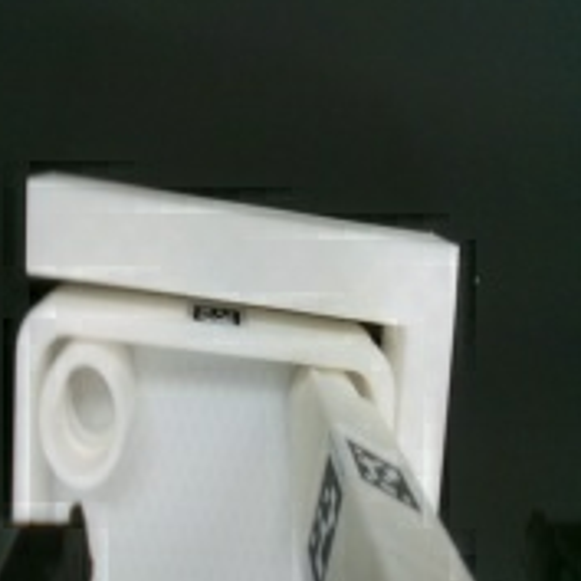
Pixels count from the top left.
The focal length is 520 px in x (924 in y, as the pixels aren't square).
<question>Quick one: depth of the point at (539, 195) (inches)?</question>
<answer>I'd say 9.8 inches.</answer>
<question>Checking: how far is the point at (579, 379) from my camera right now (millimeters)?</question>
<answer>Close to 262 millimeters.</answer>
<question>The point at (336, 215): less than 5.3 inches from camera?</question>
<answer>no</answer>
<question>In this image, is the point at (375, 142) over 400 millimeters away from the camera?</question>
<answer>no</answer>
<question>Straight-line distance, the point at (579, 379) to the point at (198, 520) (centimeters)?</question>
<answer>Somewhere around 19.0 centimeters.</answer>
